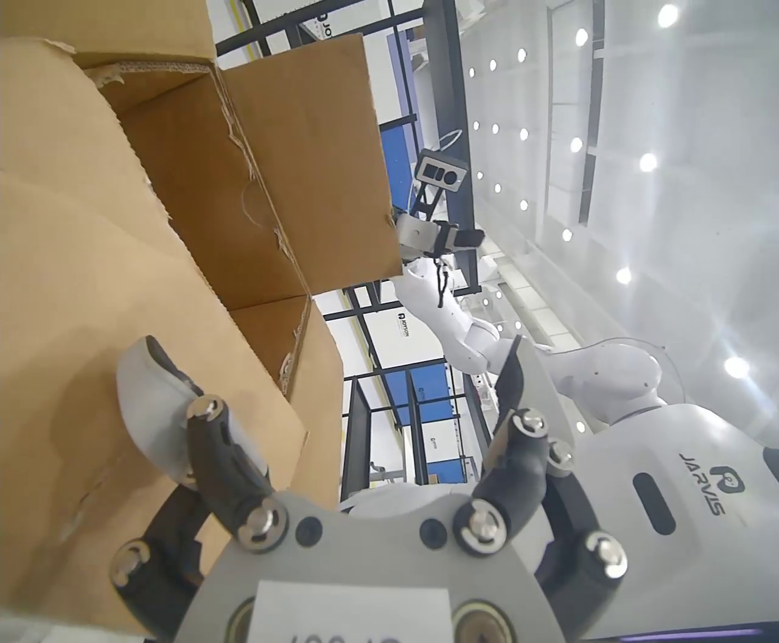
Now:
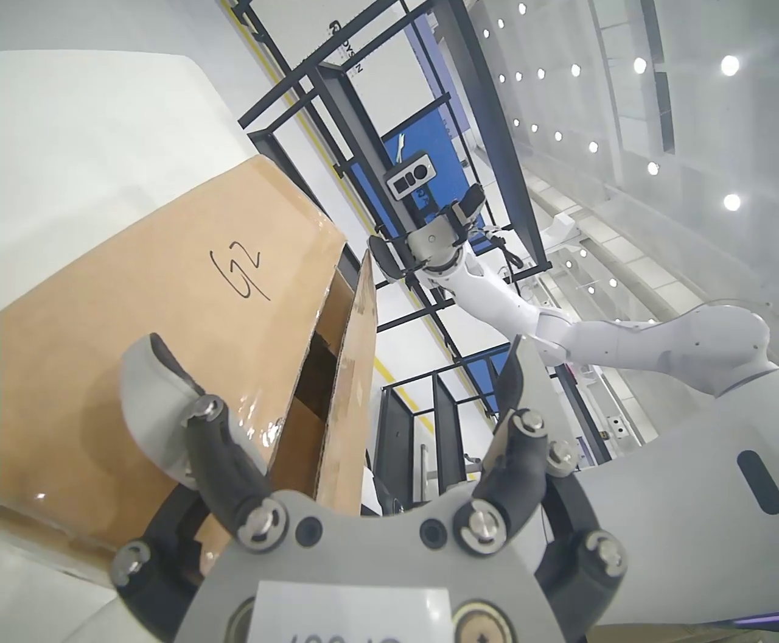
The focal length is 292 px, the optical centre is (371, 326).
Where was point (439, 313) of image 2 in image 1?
[367, 317]
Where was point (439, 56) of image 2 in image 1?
[411, 79]
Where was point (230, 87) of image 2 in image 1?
hidden
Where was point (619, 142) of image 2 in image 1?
[545, 206]
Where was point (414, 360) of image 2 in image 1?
hidden
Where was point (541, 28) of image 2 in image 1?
[504, 87]
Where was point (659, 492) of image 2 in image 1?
hidden
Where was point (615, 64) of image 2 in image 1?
[556, 138]
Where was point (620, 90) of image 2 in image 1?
[555, 162]
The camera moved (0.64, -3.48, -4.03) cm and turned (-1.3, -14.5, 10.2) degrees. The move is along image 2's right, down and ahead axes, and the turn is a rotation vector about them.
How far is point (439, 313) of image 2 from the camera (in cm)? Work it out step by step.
In image 1: (367, 317)
Lens distortion: small
With the camera's turn undone = (367, 317) rotated by (1.3, 14.5, -10.2) degrees = (440, 304)
Disparity in y = 304 − 313 = -9 px, too small to triangulate
Depth by eye ≈ 362.7 cm
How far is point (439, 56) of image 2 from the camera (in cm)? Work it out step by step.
In image 1: (411, 79)
Lens distortion: too large to triangulate
Depth by eye ≈ 219.6 cm
